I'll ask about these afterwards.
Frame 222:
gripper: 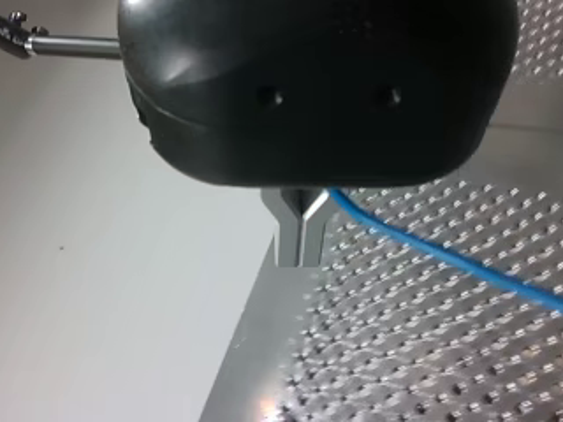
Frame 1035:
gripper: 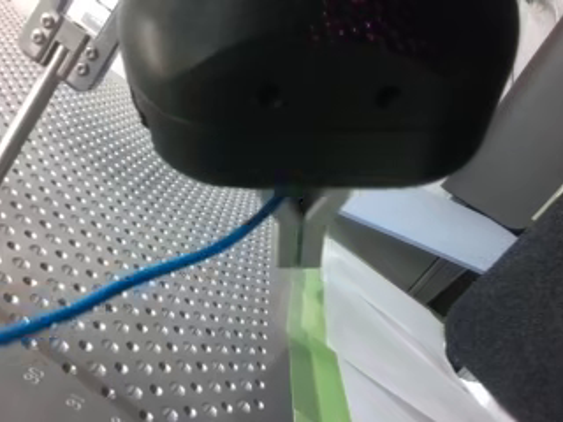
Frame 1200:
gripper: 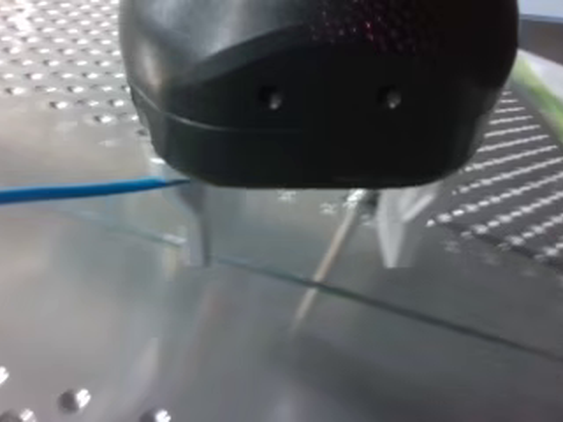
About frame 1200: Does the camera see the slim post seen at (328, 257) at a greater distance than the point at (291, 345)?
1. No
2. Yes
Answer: 2.
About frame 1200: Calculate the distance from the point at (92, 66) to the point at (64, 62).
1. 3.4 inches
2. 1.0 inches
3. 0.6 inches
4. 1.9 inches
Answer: 3.
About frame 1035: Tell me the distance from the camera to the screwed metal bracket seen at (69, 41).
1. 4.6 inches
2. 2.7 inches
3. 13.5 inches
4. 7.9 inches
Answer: 4.
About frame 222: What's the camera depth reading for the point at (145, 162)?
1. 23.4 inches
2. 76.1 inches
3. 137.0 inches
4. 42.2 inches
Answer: 1.
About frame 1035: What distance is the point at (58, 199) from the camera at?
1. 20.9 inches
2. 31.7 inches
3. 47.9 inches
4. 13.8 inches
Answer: 4.
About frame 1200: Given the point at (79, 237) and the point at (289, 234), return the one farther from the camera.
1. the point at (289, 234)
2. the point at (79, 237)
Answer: 1.
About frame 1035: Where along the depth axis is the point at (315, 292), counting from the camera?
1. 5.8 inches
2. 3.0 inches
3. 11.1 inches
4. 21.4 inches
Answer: 4.
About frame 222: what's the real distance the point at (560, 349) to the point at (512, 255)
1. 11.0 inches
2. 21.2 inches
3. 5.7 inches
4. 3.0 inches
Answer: 4.
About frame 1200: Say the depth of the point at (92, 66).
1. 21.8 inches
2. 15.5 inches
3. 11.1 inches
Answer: 3.
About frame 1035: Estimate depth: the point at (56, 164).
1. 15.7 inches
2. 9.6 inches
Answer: 1.
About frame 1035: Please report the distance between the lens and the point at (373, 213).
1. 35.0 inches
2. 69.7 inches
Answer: 1.
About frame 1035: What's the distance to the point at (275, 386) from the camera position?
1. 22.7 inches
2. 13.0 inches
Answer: 2.
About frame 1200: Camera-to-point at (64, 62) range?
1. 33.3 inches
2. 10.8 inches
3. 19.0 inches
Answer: 2.
